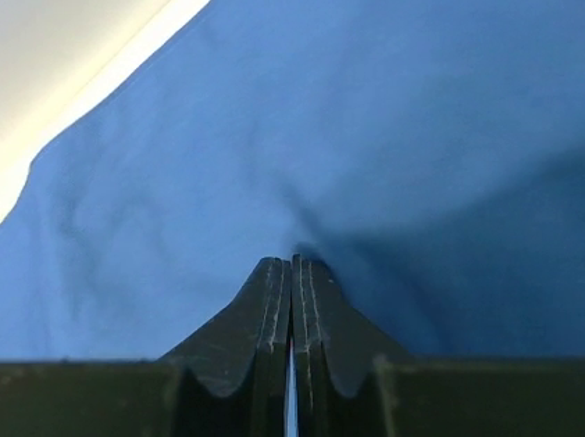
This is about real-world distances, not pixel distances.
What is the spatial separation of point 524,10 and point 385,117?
0.038 m

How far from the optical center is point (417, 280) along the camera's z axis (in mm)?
135

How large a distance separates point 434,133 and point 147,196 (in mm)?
101

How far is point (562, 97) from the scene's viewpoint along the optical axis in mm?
112

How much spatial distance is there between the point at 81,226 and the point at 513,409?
19.7cm

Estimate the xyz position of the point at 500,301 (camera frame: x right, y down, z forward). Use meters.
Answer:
(0.047, 0.019, 0.124)

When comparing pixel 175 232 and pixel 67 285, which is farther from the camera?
pixel 67 285

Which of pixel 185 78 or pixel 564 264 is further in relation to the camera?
pixel 185 78

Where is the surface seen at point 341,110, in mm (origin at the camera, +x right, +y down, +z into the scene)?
(13, -28, 140)

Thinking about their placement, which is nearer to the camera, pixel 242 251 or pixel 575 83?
pixel 575 83

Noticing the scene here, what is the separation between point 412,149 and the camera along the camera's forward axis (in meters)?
0.131

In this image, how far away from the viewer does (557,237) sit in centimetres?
11.7

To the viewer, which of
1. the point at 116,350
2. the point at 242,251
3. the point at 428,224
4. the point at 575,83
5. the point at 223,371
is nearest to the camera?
the point at 223,371

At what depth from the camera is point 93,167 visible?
20.4 centimetres

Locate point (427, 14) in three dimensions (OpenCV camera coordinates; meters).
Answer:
(0.031, -0.048, 0.125)

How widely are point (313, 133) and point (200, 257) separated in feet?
0.185

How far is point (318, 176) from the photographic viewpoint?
0.480ft

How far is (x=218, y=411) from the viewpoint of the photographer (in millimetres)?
41

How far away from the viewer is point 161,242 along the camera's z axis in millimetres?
182

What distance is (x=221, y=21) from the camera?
0.160 m

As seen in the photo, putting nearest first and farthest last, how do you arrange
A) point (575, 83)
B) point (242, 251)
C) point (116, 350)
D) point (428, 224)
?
point (575, 83)
point (428, 224)
point (242, 251)
point (116, 350)

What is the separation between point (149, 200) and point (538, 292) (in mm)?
123

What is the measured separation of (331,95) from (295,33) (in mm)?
20
